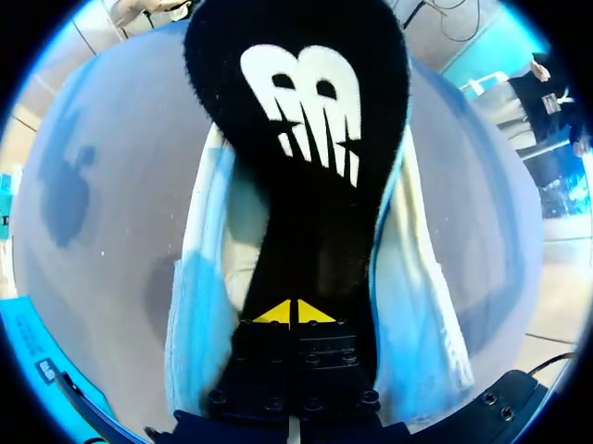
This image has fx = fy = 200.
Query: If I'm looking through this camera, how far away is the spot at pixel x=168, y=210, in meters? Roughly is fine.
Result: 0.13
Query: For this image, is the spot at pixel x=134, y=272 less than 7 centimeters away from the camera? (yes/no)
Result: no
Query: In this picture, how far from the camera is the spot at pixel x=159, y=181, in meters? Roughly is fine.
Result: 0.13
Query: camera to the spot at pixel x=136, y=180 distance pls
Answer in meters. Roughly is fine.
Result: 0.13
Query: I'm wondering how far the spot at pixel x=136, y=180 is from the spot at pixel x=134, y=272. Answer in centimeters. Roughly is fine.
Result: 8
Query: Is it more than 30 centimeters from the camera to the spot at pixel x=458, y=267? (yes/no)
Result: no
